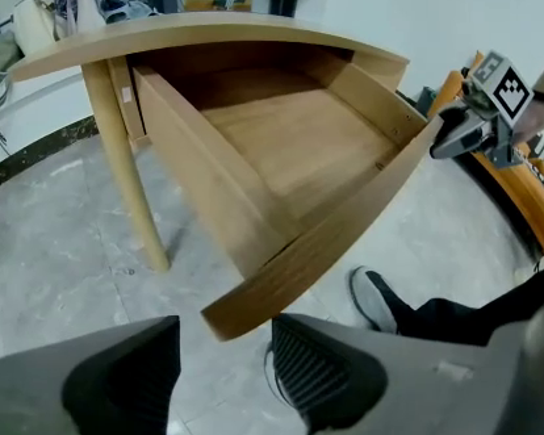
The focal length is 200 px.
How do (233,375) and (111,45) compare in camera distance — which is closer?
(111,45)

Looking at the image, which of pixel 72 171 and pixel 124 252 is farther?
pixel 72 171

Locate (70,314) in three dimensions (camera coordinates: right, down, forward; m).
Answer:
(-0.447, 0.240, 0.278)

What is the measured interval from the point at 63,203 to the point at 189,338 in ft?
1.921

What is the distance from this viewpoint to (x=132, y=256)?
1.322 feet

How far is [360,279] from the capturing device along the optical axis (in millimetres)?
495

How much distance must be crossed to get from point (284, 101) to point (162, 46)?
198 mm

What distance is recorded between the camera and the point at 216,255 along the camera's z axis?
465 mm

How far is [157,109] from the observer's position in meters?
0.130

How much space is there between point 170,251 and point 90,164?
504 mm

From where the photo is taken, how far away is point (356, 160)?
253 millimetres

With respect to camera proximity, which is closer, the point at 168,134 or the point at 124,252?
the point at 168,134

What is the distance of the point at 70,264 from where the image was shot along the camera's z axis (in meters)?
0.334

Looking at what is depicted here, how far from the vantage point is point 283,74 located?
0.320 meters

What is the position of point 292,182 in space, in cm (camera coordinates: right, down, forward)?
(2.1, -3.5, 20.2)

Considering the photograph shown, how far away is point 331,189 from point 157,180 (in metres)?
0.546

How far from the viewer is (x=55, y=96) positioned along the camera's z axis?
369 mm

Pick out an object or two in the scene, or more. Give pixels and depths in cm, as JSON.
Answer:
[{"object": "drawer", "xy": [294, 151], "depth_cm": 22.3}]
